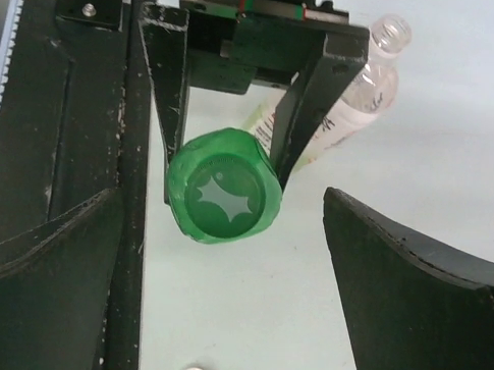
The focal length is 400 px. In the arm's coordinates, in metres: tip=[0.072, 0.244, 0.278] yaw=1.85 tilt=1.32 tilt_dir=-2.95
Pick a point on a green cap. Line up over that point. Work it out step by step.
Green cap: pixel (223, 190)
Where the gripper would land: (193, 222)
Error right in the image ≈ 0.011 m
Error up in the image ≈ 0.014 m
Image right, in the arm's axes = (cos(yaw), sin(yaw)) = (cos(1.85), sin(1.85)) = (-0.276, 0.961)
Image up, in the arm's axes = (-sin(yaw), cos(yaw)) = (-0.961, -0.276)
Move = error right × image right + error up × image up = 0.011 × (-0.276, 0.961) + 0.014 × (-0.961, -0.276) = (-0.016, 0.007) m
Goal = tip + move = (0.072, 0.244) + (-0.016, 0.007) = (0.056, 0.251) m
Length of the move = √((-0.016)² + 0.007²) = 0.017 m
Lined up already (within 0.02 m)? 0.017 < 0.02, so yes
